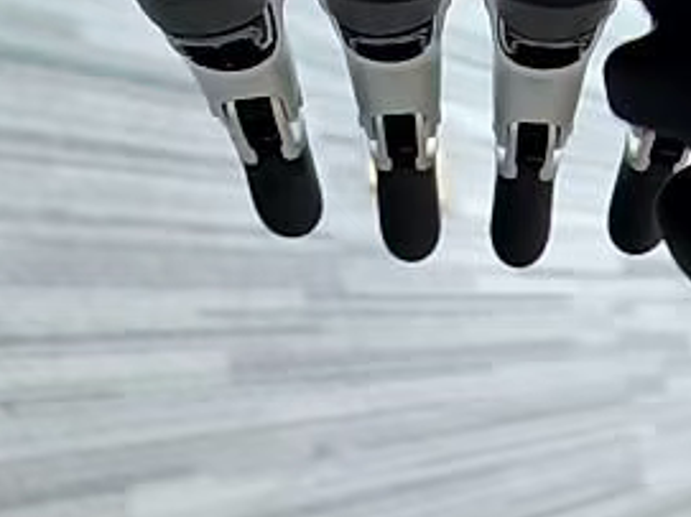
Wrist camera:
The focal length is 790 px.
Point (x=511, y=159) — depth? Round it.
6 inches
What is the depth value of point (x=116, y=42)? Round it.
30 inches
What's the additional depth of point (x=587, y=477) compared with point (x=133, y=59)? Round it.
9 inches
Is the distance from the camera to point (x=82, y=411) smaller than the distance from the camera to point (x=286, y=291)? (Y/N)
Y
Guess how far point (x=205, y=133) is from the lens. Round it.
32 inches
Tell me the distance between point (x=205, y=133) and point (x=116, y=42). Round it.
4 inches
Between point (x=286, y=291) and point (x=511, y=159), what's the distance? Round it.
26 inches
